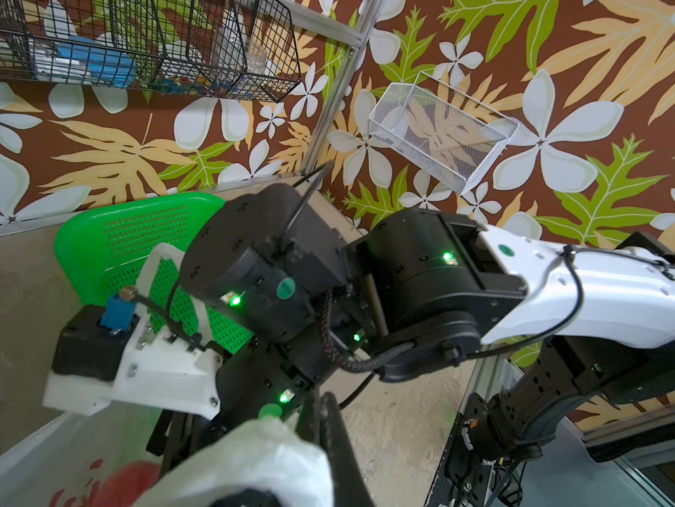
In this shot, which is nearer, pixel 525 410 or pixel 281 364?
pixel 281 364

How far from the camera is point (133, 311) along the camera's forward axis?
160 millimetres

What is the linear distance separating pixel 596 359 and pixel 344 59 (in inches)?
31.78

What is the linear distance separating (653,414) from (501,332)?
30.48 inches

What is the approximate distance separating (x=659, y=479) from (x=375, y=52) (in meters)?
1.301

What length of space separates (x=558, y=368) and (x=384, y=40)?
759mm

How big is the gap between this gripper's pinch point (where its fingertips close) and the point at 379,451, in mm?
455

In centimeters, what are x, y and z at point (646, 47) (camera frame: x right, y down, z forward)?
(50.7, -31.8, 49.0)

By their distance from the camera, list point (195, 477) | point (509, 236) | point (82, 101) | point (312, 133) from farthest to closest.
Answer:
point (312, 133) → point (82, 101) → point (509, 236) → point (195, 477)

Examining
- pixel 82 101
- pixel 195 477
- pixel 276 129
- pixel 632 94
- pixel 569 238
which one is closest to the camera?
pixel 195 477

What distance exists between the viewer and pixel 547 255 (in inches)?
7.71

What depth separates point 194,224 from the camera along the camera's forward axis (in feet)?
1.760

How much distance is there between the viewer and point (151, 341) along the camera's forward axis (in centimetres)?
16.9

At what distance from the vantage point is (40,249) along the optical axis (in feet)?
1.376

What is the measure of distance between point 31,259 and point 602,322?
67.6 centimetres

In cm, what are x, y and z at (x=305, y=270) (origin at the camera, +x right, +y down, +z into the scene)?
(-1.5, 0.7, 13.2)

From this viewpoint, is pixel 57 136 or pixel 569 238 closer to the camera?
pixel 57 136

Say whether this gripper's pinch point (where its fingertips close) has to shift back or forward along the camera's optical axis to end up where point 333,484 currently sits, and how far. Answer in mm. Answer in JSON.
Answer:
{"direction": "back", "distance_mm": 35}

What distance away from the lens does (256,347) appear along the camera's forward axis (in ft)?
0.608

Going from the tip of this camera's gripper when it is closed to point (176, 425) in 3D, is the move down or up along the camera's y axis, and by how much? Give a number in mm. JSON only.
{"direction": "down", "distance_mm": 51}

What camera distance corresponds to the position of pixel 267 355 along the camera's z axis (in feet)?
0.587

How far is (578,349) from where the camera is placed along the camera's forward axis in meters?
0.319

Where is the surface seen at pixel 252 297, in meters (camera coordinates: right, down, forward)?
(-0.040, 0.019, 0.131)

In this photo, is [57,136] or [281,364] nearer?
[281,364]

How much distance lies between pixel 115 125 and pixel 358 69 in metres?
0.617

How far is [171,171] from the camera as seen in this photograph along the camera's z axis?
2.000ft

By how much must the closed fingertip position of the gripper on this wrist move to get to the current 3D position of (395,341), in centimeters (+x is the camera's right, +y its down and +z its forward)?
(3.5, -0.6, 5.7)
